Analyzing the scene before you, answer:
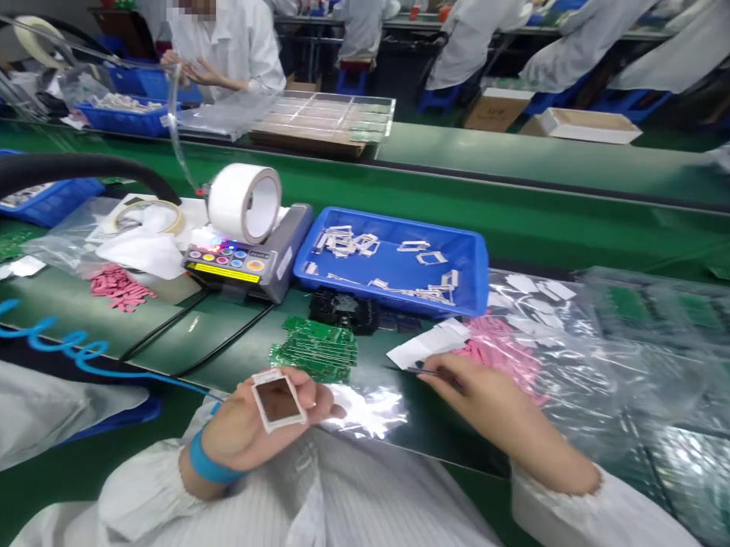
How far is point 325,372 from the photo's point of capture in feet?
0.946

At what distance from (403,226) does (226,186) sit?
0.985 ft

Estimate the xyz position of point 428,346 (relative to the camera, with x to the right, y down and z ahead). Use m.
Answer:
(0.079, 0.131, 0.365)

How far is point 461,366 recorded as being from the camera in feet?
0.927

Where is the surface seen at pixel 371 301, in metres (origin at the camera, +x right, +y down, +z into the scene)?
(0.006, 0.053, 0.358)

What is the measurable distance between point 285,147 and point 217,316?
0.627m

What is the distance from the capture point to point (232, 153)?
24.20 inches

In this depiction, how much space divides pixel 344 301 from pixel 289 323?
0.291 ft

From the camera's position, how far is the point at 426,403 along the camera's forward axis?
35.0 cm

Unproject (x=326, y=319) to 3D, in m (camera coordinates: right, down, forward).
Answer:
(-0.055, 0.089, 0.350)

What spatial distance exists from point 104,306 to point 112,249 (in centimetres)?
18.2

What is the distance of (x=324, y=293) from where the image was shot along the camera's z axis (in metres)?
0.348

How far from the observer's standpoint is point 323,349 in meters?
0.303

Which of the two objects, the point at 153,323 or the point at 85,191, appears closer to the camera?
the point at 153,323

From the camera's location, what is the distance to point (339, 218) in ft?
1.341

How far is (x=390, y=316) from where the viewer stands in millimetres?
379

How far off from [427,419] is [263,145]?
2.757ft

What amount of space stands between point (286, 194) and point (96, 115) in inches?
24.11

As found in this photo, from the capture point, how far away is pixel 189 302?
312 mm
